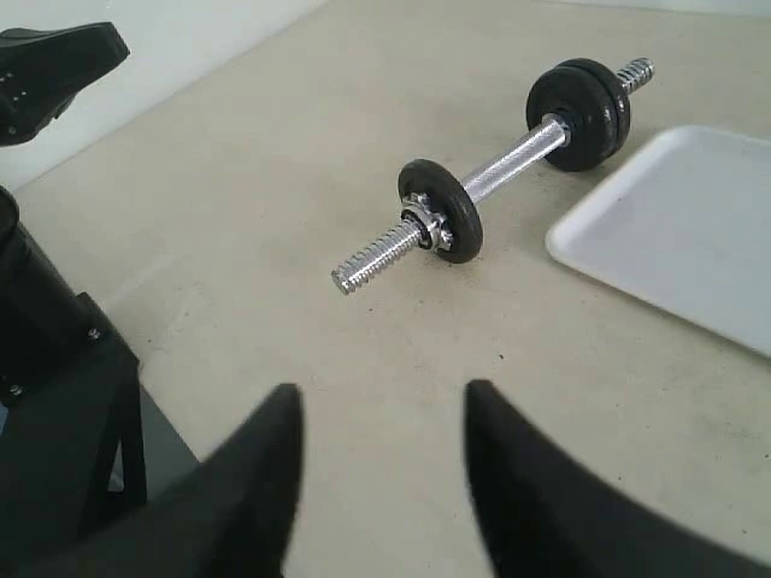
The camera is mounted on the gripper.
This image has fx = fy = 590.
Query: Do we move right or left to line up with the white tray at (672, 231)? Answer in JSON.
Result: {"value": "right"}
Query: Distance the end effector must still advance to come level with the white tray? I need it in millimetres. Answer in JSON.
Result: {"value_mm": 328}
